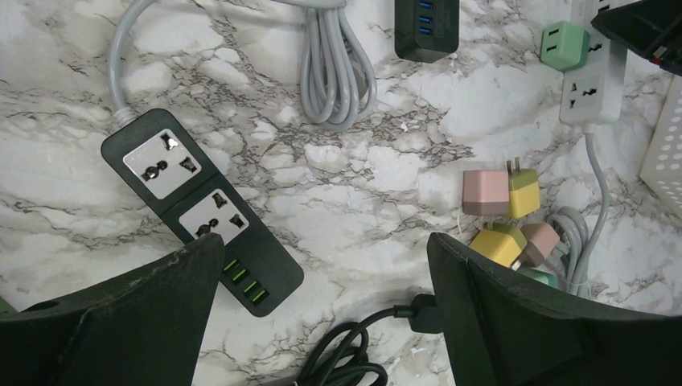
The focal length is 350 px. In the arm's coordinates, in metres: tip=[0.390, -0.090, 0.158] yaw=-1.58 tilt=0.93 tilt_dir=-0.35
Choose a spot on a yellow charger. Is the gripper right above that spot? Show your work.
Yellow charger: at (498, 243)
Where the gripper would land: (261, 217)
Gap right in the picture ~ 0.224 m
Gap up in the picture ~ -0.031 m
Picture right, in the arm's axes = (cos(yaw), sin(yaw)) = (cos(-1.58), sin(-1.58)) = (-0.009, -1.000)
Picture up, in the arm's axes = (-sin(yaw), cos(yaw)) = (1.000, -0.009)
Move = gap right * picture right + gap up * picture up = 0.224 * (-0.009, -1.000) + (-0.031) * (1.000, -0.009) = (-0.033, -0.224) m
Goal = tip + move = (0.390, -0.090) + (-0.033, -0.224) = (0.357, -0.314) m
Distance to move = sqrt((-0.033)**2 + (-0.224)**2) = 0.226 m
Lined up (within 0.02 m)? 0.226 >= 0.02, so no
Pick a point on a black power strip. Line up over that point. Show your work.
Black power strip: at (152, 153)
Where the gripper would land: (261, 217)
Gap right in the picture ~ -0.074 m
Gap up in the picture ~ 0.045 m
Picture right, in the arm's axes = (cos(yaw), sin(yaw)) = (cos(-1.58), sin(-1.58)) = (-0.009, -1.000)
Picture up, in the arm's axes = (-sin(yaw), cos(yaw)) = (1.000, -0.009)
Move = gap right * picture right + gap up * picture up = -0.074 * (-0.009, -1.000) + 0.045 * (1.000, -0.009) = (0.046, 0.074) m
Goal = tip + move = (0.390, -0.090) + (0.046, 0.074) = (0.436, -0.016) m
Distance to move = sqrt(0.046**2 + 0.074**2) = 0.087 m
Already lined up (within 0.02 m)? 0.087 >= 0.02, so no
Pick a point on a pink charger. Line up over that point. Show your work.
Pink charger: at (486, 182)
Where the gripper would land: (261, 217)
Gap right in the picture ~ 0.214 m
Gap up in the picture ~ 0.029 m
Picture right, in the arm's axes = (cos(yaw), sin(yaw)) = (cos(-1.58), sin(-1.58)) = (-0.009, -1.000)
Picture up, in the arm's axes = (-sin(yaw), cos(yaw)) = (1.000, -0.009)
Move = gap right * picture right + gap up * picture up = 0.214 * (-0.009, -1.000) + 0.029 * (1.000, -0.009) = (0.027, -0.214) m
Goal = tip + move = (0.390, -0.090) + (0.027, -0.214) = (0.417, -0.304) m
Distance to move = sqrt(0.027**2 + (-0.214)**2) = 0.216 m
Already lined up (within 0.02 m)? 0.216 >= 0.02, so no
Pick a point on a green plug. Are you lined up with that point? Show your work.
Green plug: at (564, 47)
Where the gripper would land: (261, 217)
Gap right in the picture ~ 0.323 m
Gap up in the picture ~ 0.178 m
Picture right, in the arm's axes = (cos(yaw), sin(yaw)) = (cos(-1.58), sin(-1.58)) = (-0.009, -1.000)
Picture up, in the arm's axes = (-sin(yaw), cos(yaw)) = (1.000, -0.009)
Move = gap right * picture right + gap up * picture up = 0.323 * (-0.009, -1.000) + 0.178 * (1.000, -0.009) = (0.175, -0.325) m
Goal = tip + move = (0.390, -0.090) + (0.175, -0.325) = (0.565, -0.415) m
Distance to move = sqrt(0.175**2 + (-0.325)**2) = 0.369 m
Lined up (within 0.02 m)? 0.369 >= 0.02, so no
